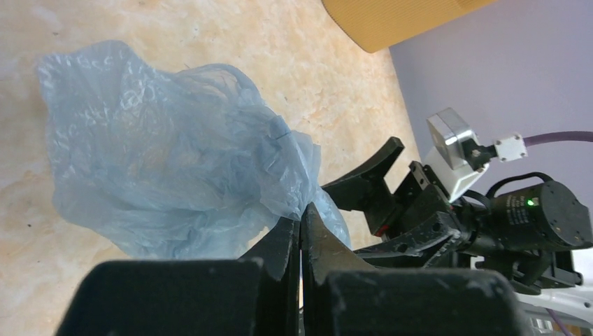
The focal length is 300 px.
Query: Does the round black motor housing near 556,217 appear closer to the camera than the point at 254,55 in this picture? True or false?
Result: True.
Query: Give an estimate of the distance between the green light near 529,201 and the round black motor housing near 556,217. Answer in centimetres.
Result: 2.1 centimetres.
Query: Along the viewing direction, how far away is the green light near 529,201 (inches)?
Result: 9.9 inches.
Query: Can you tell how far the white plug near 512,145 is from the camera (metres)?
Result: 0.240 metres.
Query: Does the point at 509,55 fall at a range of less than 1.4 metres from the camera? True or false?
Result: True.
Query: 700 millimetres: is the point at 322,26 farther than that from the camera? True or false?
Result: False.
